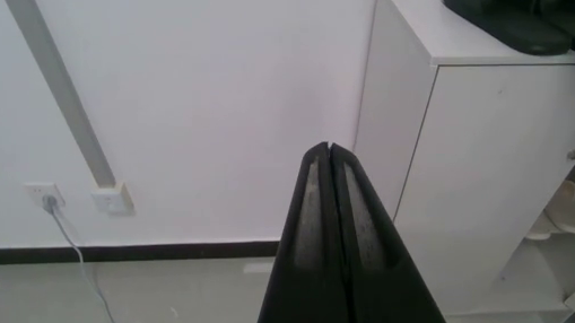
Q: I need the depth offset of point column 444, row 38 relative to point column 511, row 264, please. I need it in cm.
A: About -46 centimetres
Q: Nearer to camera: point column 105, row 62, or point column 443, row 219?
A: Point column 443, row 219
